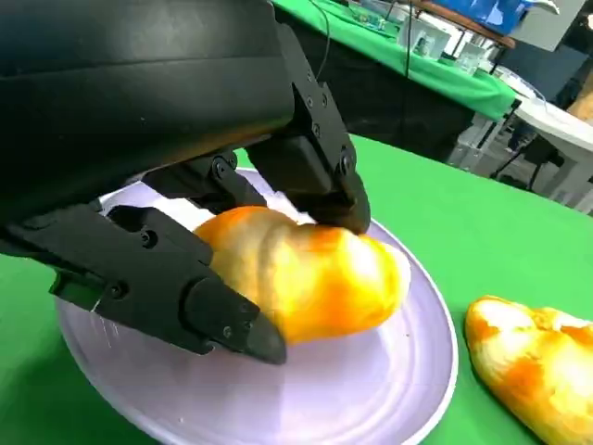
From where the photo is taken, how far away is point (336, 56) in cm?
76.4

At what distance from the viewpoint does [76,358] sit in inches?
4.60

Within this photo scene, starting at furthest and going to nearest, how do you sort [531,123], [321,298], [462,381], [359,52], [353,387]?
[531,123], [359,52], [462,381], [353,387], [321,298]

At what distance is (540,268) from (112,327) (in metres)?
0.366

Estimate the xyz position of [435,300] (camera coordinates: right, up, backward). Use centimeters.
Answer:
(7.9, -4.6, -21.6)

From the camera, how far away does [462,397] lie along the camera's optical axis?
7.69 inches

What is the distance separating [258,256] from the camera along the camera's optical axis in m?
0.134

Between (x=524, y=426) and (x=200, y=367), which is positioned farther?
(x=524, y=426)

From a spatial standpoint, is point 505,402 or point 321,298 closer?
point 321,298

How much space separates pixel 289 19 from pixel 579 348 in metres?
0.741

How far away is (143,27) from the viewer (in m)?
0.061

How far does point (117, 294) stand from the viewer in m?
0.083

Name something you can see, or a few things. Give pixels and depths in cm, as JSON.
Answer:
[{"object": "bread", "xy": [315, 279], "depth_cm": 13.2}, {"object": "plate", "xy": [371, 394], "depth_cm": 16.9}]

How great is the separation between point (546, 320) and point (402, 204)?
0.162m

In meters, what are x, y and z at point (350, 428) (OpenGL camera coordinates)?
(0.020, -0.086, -0.151)

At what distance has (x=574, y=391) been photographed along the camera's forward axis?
17.7cm

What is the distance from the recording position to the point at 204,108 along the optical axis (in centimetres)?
7.0
